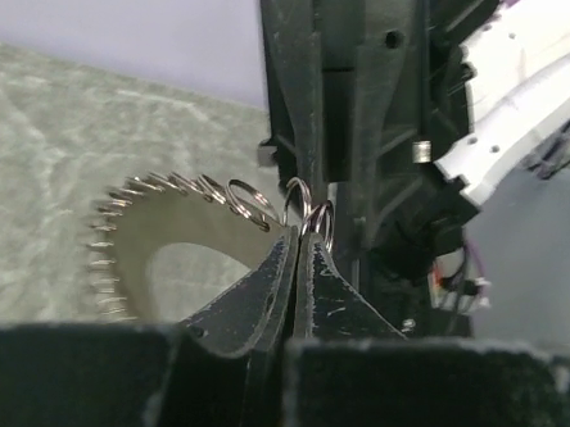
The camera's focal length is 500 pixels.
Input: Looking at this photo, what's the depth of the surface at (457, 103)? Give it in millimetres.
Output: 323 millimeters.
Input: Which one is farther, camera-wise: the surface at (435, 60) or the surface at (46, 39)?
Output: The surface at (46, 39).
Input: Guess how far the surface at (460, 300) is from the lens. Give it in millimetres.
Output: 548 millimeters.
